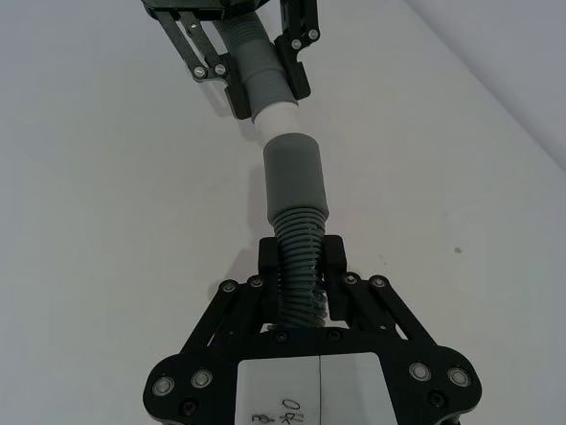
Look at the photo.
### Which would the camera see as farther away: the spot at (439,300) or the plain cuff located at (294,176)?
the spot at (439,300)

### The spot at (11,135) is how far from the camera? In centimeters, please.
26.2 centimeters

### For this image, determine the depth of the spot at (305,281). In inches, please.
6.3 inches

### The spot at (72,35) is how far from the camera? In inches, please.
12.1 inches

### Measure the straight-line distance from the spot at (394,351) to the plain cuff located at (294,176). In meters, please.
0.088 meters

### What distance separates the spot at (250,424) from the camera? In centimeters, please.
9.0 centimeters

